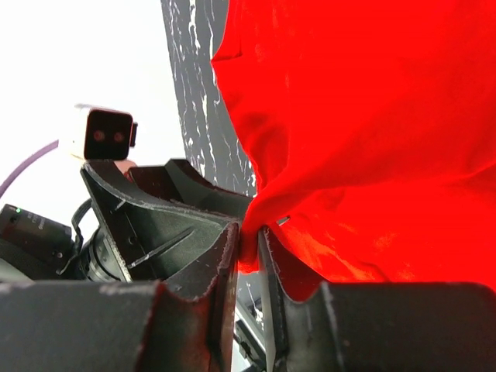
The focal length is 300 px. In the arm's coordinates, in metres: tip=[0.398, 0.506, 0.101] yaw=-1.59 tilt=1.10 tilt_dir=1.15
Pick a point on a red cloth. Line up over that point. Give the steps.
Red cloth: pixel (360, 102)
Where the gripper would land: (248, 228)
Gap right in the picture ≈ -0.006 m (measured parallel to the ground, though from here the point appears right of the landing spot)
Gap up in the picture ≈ 0.051 m
Picture right, in the arm's axes = (cos(yaw), sin(yaw)) = (cos(-1.59), sin(-1.59)) = (-0.019, -1.000)
Picture up, in the arm's axes = (-sin(yaw), cos(yaw)) = (1.000, -0.019)
Move = gap right × picture right + gap up × picture up = -0.006 × (-0.019, -1.000) + 0.051 × (1.000, -0.019) = (0.051, 0.005) m
New position = tip + move = (0.398, 0.506) + (0.051, 0.005) = (0.449, 0.511) m
Distance to move = √(0.051² + 0.005²) = 0.051 m
Lined up before moving (within 0.02 m)? 0.051 ≥ 0.02, so no
